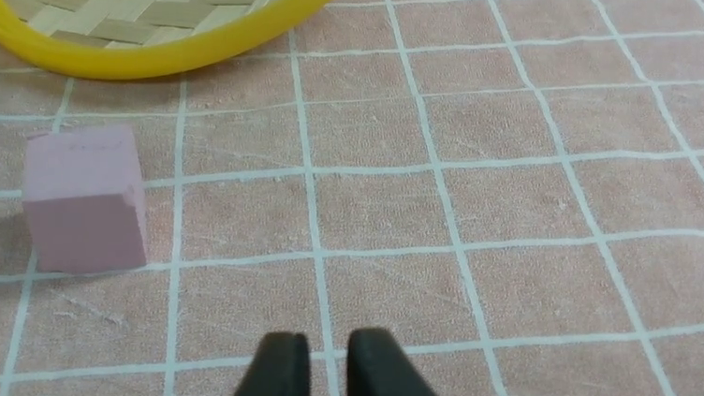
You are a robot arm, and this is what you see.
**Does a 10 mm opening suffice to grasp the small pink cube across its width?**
nope

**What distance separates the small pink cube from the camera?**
265 mm

